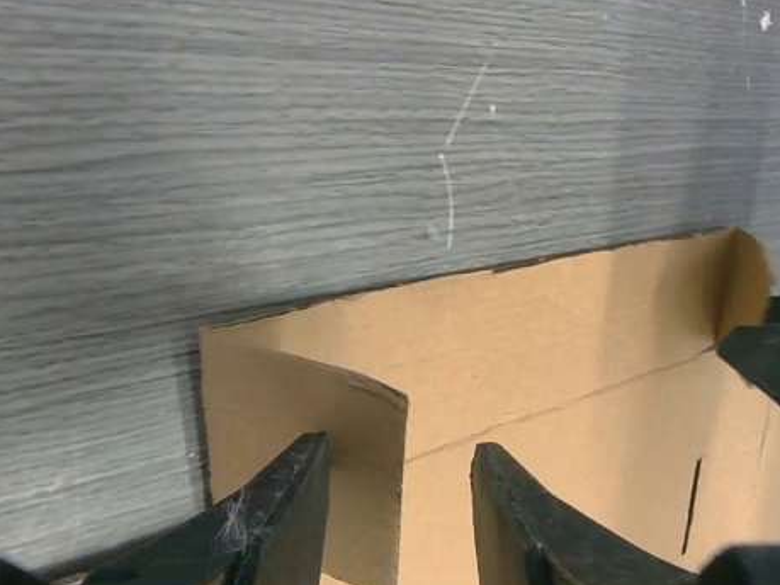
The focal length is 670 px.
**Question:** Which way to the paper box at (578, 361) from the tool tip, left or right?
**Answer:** right

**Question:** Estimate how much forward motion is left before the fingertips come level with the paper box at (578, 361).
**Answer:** 86 mm

